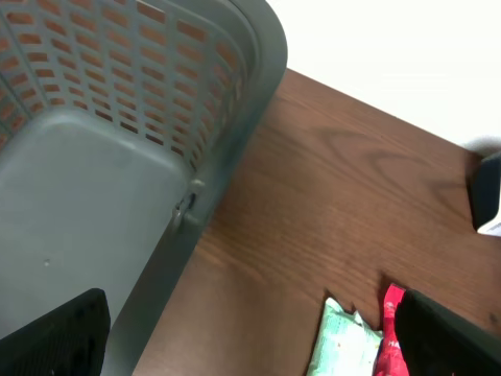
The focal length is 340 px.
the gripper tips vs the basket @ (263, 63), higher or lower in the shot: lower
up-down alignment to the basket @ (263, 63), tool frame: up 1.9 in
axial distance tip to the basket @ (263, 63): 6.4 in
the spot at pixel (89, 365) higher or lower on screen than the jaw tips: lower
